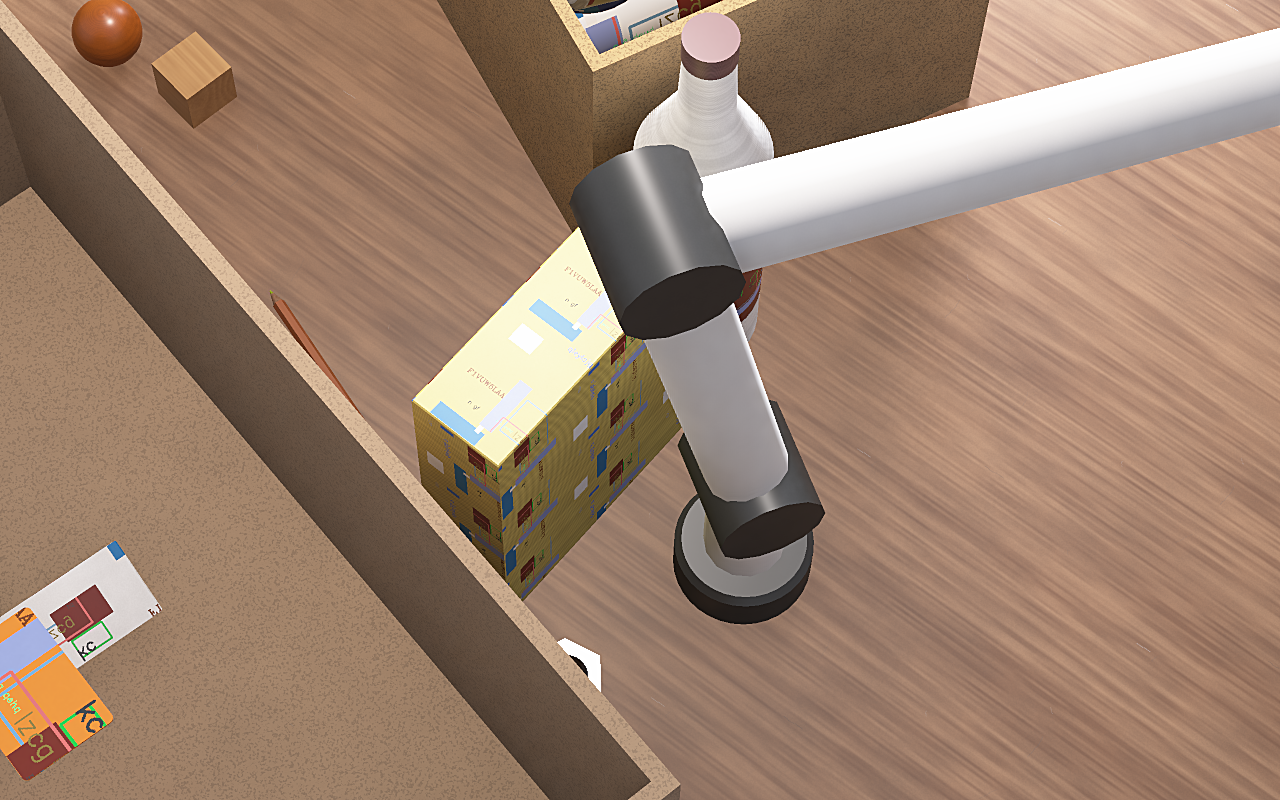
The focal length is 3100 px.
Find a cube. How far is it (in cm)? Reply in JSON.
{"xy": [194, 80], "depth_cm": 186.3}
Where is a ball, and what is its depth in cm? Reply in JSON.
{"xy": [106, 32], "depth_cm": 187.1}
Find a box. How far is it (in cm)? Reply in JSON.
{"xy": [541, 420], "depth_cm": 157.9}
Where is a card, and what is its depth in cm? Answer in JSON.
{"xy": [42, 698], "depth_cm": 157.0}
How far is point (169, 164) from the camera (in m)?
1.877
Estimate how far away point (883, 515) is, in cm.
178.3
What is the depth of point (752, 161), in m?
1.648
